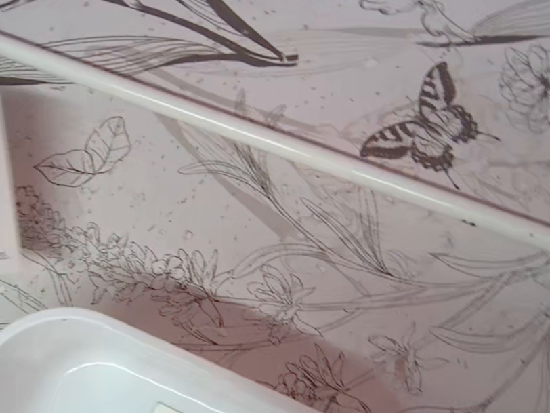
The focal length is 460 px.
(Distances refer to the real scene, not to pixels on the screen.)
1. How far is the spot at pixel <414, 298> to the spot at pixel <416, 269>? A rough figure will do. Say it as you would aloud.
seventeen millimetres
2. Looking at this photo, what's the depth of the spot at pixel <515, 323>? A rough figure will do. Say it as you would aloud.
two hundred ninety-one millimetres
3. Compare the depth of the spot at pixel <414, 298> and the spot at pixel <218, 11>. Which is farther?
the spot at pixel <218, 11>
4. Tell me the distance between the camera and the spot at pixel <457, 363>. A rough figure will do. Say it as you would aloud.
two hundred seventy-eight millimetres
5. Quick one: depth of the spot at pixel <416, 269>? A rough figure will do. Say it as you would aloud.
two hundred ninety-eight millimetres
